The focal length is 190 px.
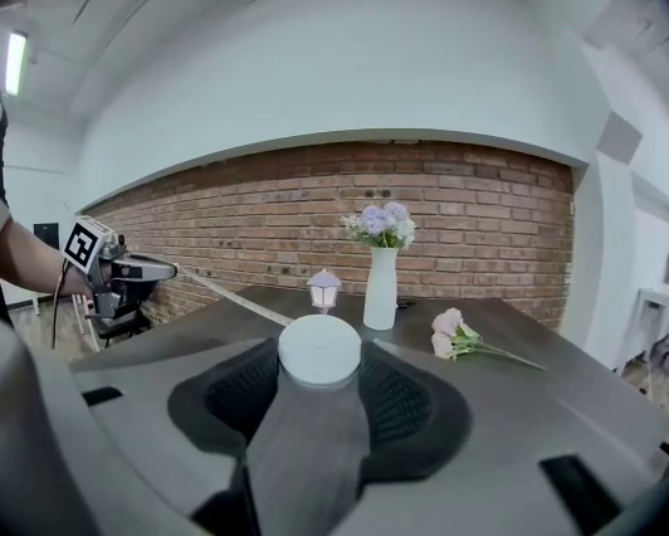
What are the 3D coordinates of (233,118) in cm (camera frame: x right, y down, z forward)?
(-47.6, -70.5, 67.0)

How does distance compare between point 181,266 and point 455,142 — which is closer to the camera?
point 455,142

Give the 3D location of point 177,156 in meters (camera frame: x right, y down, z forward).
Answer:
(-0.882, -0.616, 0.760)

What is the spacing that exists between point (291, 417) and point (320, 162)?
875 mm

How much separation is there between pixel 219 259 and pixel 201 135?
0.693m

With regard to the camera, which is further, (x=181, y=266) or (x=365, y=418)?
(x=181, y=266)

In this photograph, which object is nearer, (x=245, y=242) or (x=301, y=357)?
(x=301, y=357)

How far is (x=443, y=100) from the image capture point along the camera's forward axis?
0.517m

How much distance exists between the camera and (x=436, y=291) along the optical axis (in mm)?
780

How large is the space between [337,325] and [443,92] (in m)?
0.915

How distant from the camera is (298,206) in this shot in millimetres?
828

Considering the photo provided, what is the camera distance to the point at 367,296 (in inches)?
21.79

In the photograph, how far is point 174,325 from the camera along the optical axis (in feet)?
1.492

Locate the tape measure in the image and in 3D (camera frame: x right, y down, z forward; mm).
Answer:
[317,350], at (-9, 47, 105)

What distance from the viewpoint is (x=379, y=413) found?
0.264ft

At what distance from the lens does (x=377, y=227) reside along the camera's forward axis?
0.421m

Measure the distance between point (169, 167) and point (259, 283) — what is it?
3.000ft

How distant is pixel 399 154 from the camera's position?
0.708m
